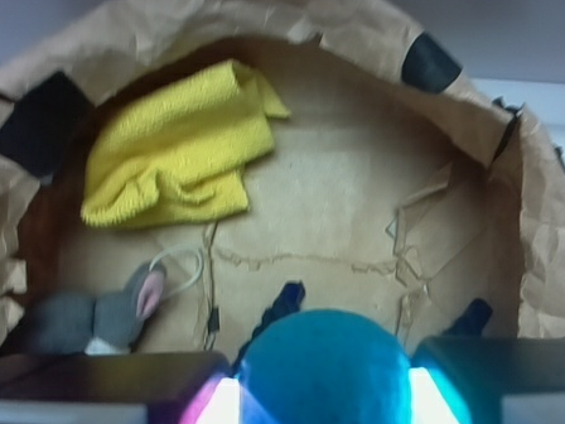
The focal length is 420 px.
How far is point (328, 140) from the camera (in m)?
0.24
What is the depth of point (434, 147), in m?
0.24
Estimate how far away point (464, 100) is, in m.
0.14
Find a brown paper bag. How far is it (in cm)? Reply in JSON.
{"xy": [414, 200], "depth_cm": 23.6}
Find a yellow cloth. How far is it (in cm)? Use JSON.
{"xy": [167, 162], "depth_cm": 21.2}
